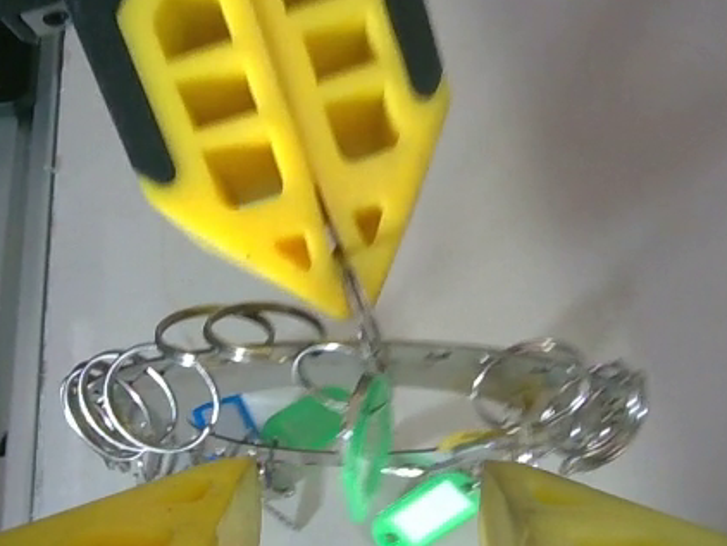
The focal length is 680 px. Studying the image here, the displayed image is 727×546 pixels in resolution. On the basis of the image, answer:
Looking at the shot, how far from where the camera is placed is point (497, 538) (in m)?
0.086

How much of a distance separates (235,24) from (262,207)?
0.027 meters

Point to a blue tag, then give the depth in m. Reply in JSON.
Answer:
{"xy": [228, 415], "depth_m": 0.287}

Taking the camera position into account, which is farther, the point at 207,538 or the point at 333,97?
the point at 333,97

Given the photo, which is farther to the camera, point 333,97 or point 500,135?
point 500,135

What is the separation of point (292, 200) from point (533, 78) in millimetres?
316

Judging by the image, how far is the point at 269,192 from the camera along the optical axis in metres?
0.115

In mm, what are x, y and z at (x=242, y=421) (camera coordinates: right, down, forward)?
(-51, 62, 285)

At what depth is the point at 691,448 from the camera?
293mm

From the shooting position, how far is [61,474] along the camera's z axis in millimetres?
279

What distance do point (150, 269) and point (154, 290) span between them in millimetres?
11

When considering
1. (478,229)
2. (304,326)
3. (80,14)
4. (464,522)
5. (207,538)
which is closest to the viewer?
(207,538)

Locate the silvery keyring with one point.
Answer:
(505, 353)

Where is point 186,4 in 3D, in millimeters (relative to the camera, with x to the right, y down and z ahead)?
(-27, -41, 101)

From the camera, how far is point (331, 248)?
108mm

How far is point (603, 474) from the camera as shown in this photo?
0.940ft

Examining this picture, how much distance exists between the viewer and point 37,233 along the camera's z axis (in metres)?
0.329

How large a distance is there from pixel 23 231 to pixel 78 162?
0.045 meters

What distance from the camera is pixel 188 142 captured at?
101 mm
